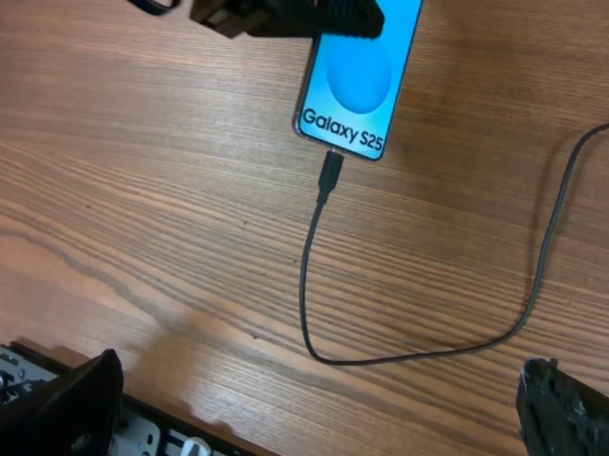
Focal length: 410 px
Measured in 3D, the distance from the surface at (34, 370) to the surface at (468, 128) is 513 mm.
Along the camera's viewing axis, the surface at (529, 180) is 319 mm out.
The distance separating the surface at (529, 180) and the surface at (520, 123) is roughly 47 mm.
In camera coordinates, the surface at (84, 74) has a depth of 485 mm.
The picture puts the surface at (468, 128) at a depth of 337 mm.
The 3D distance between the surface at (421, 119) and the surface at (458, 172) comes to 56 mm.
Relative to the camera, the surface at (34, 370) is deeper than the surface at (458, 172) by 125 mm.
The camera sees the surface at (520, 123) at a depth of 323 mm.
